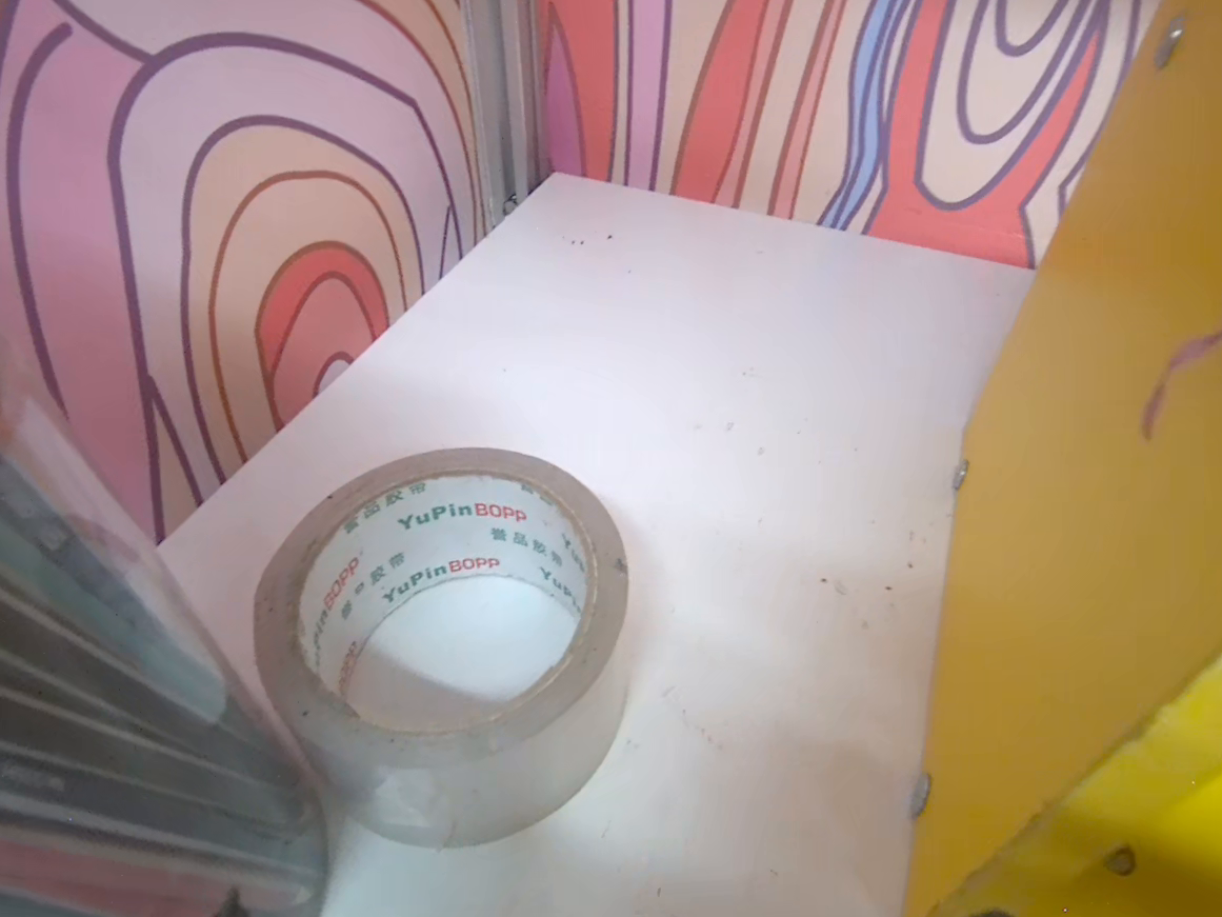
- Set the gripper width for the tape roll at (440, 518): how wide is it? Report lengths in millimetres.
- ~88 millimetres.
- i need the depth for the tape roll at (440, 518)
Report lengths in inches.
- ~8.7 inches.
